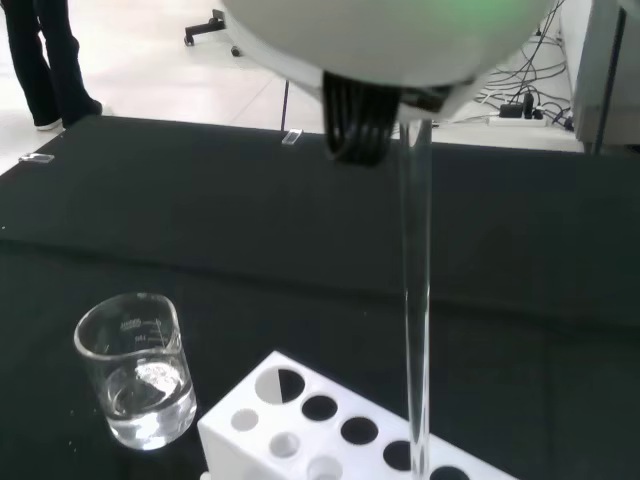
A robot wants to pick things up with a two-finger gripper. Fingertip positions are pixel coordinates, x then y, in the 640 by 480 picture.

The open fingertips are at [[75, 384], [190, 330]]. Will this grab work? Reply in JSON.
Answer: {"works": true}

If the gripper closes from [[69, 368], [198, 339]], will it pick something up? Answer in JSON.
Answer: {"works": true}

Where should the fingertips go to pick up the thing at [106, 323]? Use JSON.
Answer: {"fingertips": [[68, 376], [196, 332]]}

